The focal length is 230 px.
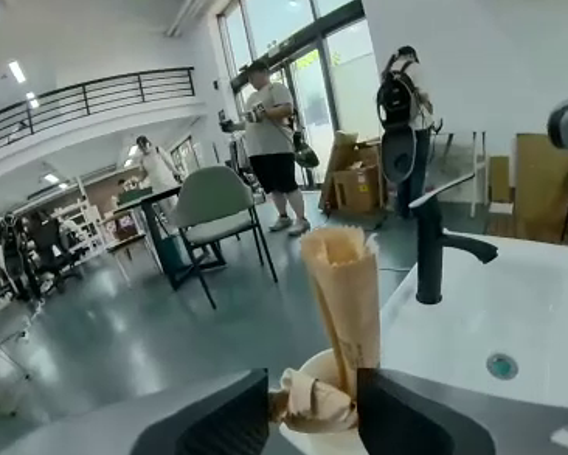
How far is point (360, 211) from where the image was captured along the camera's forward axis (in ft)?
8.443

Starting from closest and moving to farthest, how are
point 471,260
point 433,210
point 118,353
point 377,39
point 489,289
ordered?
point 433,210, point 489,289, point 471,260, point 118,353, point 377,39

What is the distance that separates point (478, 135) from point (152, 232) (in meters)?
3.009

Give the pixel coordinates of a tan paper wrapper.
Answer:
(343, 300)

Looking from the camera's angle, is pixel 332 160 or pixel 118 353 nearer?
pixel 118 353

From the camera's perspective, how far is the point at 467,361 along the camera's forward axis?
27.7cm

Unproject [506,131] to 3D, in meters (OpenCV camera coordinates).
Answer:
(2.154, -1.035, 1.664)

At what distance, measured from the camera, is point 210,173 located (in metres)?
1.177

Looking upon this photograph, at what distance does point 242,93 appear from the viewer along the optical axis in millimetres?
4987

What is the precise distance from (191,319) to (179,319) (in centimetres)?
10.7

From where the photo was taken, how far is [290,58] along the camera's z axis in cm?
368.7

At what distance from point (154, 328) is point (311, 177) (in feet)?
12.121

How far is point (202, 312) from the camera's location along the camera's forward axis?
1396 mm

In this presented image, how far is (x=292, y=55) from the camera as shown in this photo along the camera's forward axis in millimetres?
3615

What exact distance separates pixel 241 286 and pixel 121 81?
19.532ft

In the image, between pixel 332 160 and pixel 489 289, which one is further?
pixel 332 160

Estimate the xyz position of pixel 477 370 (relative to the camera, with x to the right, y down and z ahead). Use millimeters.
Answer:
(318, 233, 268)

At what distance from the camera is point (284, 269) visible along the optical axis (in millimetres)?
1685

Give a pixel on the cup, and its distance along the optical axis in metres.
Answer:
(318, 365), 0.189 metres

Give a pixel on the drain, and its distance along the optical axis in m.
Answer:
[500,365], 0.264 m
